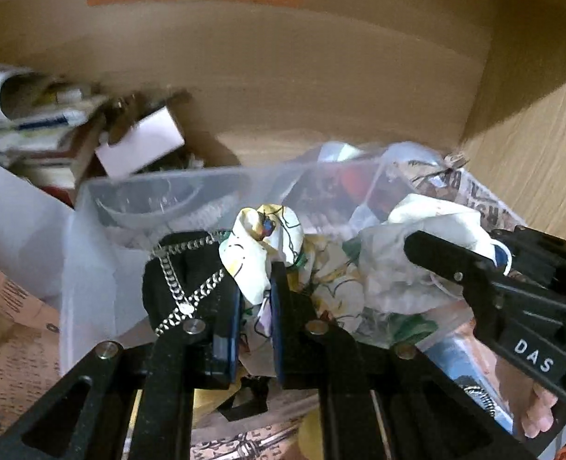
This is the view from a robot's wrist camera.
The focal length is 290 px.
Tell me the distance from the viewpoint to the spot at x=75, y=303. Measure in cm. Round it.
around 11 centimetres
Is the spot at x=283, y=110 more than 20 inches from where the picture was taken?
nope
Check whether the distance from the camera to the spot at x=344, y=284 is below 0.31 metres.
yep
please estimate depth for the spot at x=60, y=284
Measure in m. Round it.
around 0.17 metres
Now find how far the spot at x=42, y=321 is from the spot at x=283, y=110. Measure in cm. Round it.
around 30 centimetres
